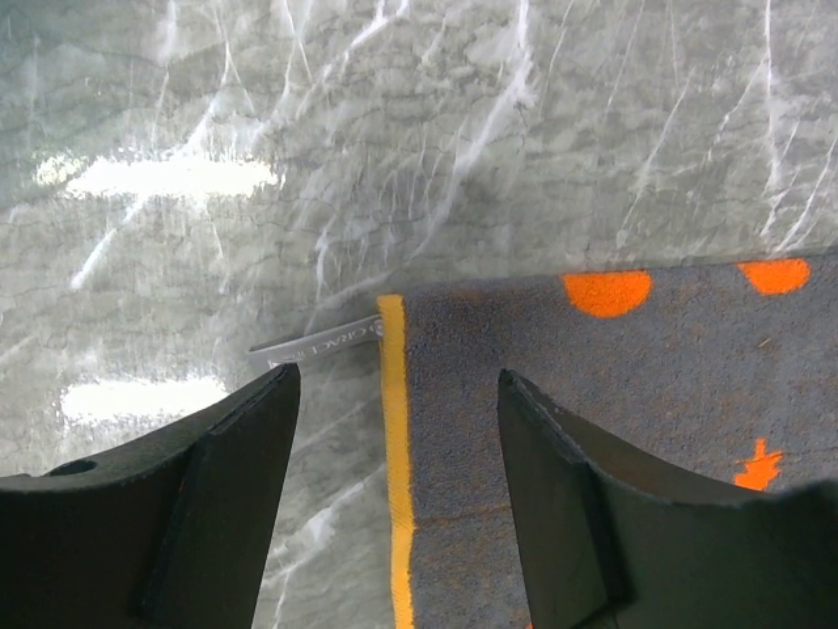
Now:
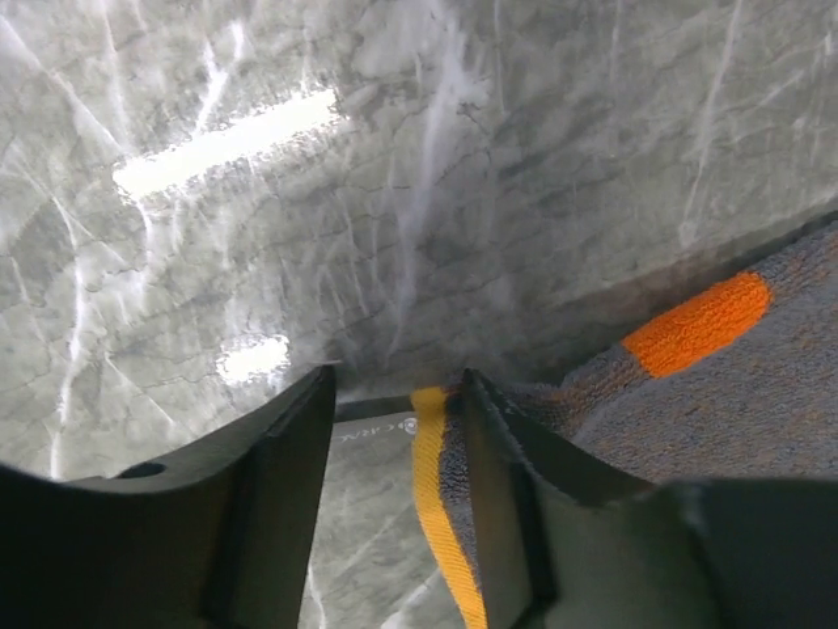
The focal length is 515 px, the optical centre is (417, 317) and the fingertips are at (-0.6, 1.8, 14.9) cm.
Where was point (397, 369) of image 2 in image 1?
[415, 269]
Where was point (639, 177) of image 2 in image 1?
[603, 191]
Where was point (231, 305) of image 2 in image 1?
[316, 174]
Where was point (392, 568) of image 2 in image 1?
[342, 456]
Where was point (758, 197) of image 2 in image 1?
[663, 230]
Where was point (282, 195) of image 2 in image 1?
[387, 111]
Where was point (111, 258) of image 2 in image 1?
[245, 103]
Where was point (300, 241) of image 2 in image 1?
[386, 147]
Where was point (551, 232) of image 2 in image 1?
[545, 206]
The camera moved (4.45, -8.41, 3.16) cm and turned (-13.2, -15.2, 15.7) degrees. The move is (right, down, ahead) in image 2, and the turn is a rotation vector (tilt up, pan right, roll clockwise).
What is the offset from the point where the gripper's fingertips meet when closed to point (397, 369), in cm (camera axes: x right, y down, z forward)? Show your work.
In image 1: (415, 269)
Lens distortion: small
With the camera's turn undone = (415, 269) rotated by (13.2, 15.2, -15.7) degrees = (525, 124)
Disparity in y = 124 - 369 = -245 px
Pixels from centre = 124 - 317 = -193 px
Depth = (focal length * move down - pixels from centre * move ahead) / disparity = (515 * (-8.41) - (-193) * 3.16) / (-245) = (-4331.15 - (-609.88)) / (-245) = -3721.27 / (-245) = 15.2 cm
Right of the camera = (x - centre x) * depth / focal length = (397 - 417) * 15.2 / 515 = -0.6 cm
Down from the camera = (y - centre y) * depth / focal length = (369 - 317) * 15.2 / 515 = 1.5 cm
Offset = (right, down, depth) - fingertips = (-0.6, 1.5, 15.2) - (-0.6, 1.8, 14.9) = (0.0, -0.3, 0.3) cm
Is that point where the fingertips would close? yes
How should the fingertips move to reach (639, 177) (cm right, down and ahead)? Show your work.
In image 1: (603, 191)
Lens distortion: small
With the camera's turn undone = (603, 191) rotated by (13.2, 15.2, -15.7) degrees = (736, -57)
Disparity in y = -57 - 177 = -234 px
Pixels from centre = -57 - 317 = -374 px
Depth = (focal length * move down - pixels from centre * move ahead) / disparity = (515 * (-8.41) - (-374) * 3.16) / (-234) = (-4331.15 - (-1181.84)) / (-234) = -3149.31 / (-234) = 13.5 cm
Right of the camera = (x - centre x) * depth / focal length = (639 - 417) * 13.5 / 515 = 5.8 cm
Down from the camera = (y - centre y) * depth / focal length = (177 - 317) * 13.5 / 515 = -3.7 cm
Offset = (right, down, depth) - fingertips = (5.8, -3.7, 13.5) - (-0.6, 1.8, 14.9) = (6.4, -5.5, -1.4) cm
Is that point where the fingertips would close? no
